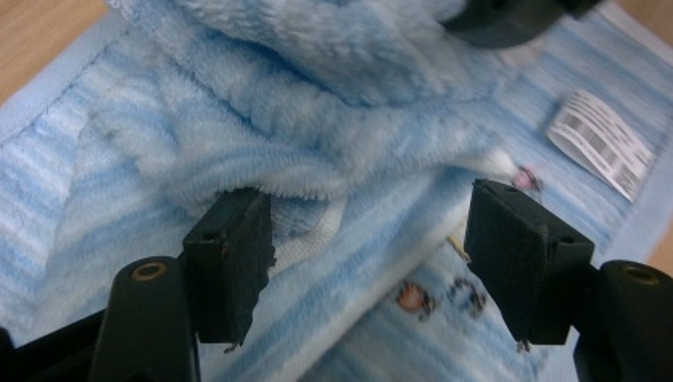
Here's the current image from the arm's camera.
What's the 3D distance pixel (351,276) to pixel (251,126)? Estimated: 5.3 cm.
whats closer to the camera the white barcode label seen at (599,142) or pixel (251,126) pixel (251,126)
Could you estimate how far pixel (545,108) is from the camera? About 14.7 cm from the camera.
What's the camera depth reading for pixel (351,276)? Around 10.3 cm.
